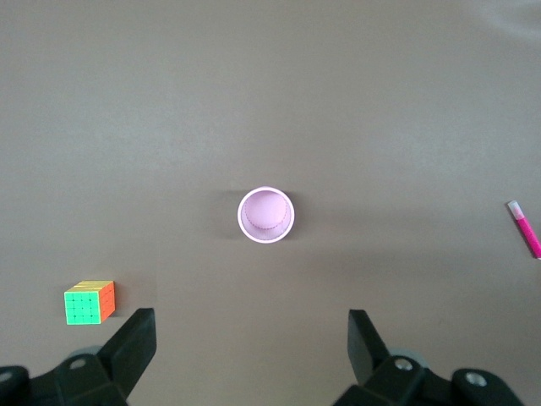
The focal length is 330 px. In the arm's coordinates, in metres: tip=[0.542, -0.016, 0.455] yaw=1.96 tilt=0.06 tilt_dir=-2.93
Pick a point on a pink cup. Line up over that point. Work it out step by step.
Pink cup: pixel (265, 215)
Spot straight below the gripper: (265, 236)
Offset right in the picture ≈ 0.001 m
Offset up in the picture ≈ 0.031 m
Picture right, in the arm's axes = (cos(yaw), sin(yaw)) = (cos(1.96), sin(1.96)) = (-0.379, 0.925)
Picture up, in the arm's axes = (-sin(yaw), cos(yaw)) = (-0.925, -0.379)
Move = offset right × picture right + offset up × picture up = 0.001 × (-0.379, 0.925) + 0.031 × (-0.925, -0.379) = (-0.029, -0.011) m
Goal = tip + move = (0.542, -0.016) + (-0.029, -0.011) = (0.513, -0.027) m
Distance to move = √((-0.029)² + (-0.011)²) = 0.031 m
Lined up before the move (within 0.02 m)? 0.031 ≥ 0.02, so no
